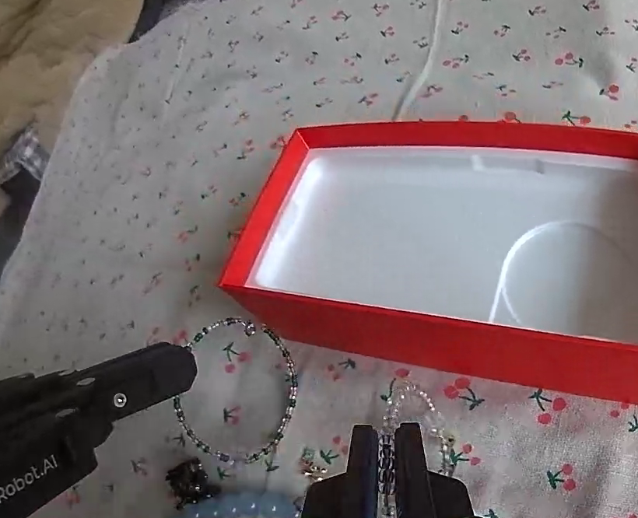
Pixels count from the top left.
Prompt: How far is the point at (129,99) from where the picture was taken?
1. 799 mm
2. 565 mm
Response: 2.

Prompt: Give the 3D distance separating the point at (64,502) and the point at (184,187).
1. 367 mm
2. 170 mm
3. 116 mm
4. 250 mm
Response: 4.

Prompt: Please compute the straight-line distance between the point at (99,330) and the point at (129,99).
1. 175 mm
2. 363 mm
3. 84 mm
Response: 2.

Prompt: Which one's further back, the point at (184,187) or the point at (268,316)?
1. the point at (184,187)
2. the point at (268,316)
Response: 1.

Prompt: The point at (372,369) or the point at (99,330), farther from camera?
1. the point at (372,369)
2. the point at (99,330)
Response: 2.

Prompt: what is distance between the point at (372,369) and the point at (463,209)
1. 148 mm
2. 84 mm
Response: 2.

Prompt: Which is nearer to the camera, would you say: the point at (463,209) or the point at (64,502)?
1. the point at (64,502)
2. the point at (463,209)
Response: 2.

